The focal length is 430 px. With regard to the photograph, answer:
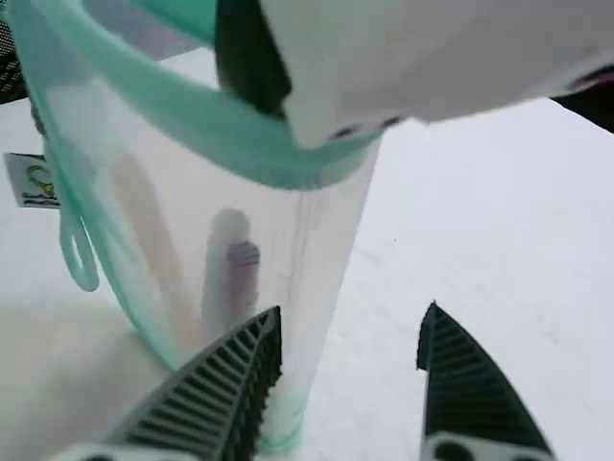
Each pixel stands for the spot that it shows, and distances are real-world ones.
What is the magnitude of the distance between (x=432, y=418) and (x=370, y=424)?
0.186 metres

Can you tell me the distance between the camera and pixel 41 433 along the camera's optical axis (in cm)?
23.9

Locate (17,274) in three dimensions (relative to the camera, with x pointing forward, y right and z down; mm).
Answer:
(297, -198, 28)

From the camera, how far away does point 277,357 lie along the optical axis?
0.400 ft

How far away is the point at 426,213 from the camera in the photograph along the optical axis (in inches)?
14.78

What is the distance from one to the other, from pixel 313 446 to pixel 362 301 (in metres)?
0.103

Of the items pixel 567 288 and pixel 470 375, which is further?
pixel 567 288

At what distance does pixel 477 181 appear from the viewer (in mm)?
408

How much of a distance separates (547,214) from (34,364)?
41.1 centimetres

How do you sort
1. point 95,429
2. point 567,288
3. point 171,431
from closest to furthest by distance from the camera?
point 171,431
point 95,429
point 567,288

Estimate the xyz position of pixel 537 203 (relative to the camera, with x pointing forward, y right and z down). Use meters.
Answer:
(0.397, 0.210, -0.027)

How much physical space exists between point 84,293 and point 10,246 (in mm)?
70

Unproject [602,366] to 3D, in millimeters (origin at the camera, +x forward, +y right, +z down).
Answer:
(309, 210, 95)

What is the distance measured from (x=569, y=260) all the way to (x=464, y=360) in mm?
317

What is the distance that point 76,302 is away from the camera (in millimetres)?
291

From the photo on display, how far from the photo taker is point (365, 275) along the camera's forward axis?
0.325 m

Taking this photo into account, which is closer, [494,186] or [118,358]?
[118,358]

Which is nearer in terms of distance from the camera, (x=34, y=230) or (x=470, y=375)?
(x=470, y=375)

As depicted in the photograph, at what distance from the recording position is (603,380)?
30.5cm

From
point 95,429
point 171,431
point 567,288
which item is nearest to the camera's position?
point 171,431

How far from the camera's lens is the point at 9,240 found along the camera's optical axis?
31.3cm

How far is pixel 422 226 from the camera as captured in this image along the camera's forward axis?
0.366 m

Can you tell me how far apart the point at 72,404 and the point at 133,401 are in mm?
34
